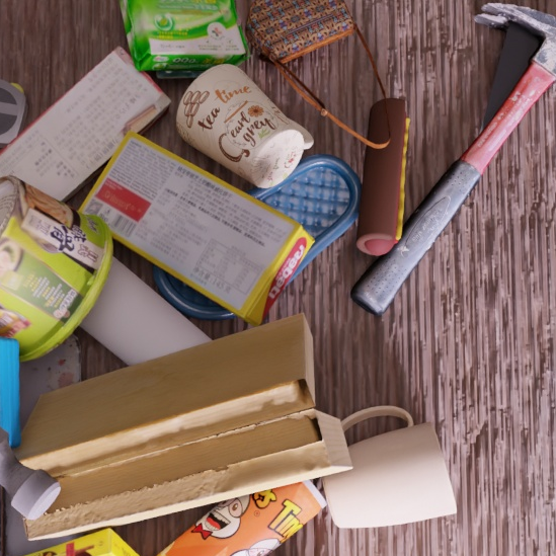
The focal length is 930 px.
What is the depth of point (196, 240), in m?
0.794
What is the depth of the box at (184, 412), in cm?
75.2
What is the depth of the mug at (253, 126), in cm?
84.4
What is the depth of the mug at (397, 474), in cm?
82.5
